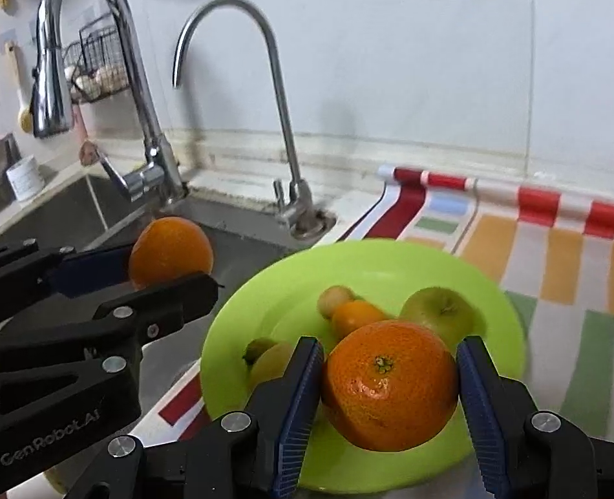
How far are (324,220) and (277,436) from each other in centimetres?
38.6

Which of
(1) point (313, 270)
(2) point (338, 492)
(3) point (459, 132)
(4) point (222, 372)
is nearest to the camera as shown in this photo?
(2) point (338, 492)

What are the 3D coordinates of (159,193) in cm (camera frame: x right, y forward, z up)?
(-23.7, 59.8, 8.5)

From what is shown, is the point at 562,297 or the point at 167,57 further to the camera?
the point at 167,57

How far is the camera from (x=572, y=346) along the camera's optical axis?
0.227 meters

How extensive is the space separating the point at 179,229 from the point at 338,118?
1.103 feet

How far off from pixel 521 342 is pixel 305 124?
0.375 metres

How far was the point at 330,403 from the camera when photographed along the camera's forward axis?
103 millimetres

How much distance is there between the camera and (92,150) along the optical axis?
2.870 ft

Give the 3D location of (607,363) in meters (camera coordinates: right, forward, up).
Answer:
(0.199, 0.206, -0.081)

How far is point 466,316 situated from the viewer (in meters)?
0.225

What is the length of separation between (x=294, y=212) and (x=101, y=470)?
36.6cm

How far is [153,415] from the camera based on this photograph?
263 millimetres

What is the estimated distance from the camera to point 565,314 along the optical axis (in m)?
0.251

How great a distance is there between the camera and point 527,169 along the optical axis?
34.8 cm

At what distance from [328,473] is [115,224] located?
0.540m

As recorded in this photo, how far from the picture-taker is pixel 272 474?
0.065m

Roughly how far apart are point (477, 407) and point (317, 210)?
0.390 meters

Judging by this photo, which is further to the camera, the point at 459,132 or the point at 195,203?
the point at 195,203

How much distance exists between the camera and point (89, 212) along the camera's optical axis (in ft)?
2.196

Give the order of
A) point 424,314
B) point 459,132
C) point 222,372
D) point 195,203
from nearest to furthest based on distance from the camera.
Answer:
point 424,314 < point 222,372 < point 459,132 < point 195,203

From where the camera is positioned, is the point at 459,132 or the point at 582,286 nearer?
the point at 582,286

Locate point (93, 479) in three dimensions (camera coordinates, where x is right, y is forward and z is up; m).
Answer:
(-0.043, 0.058, -0.042)
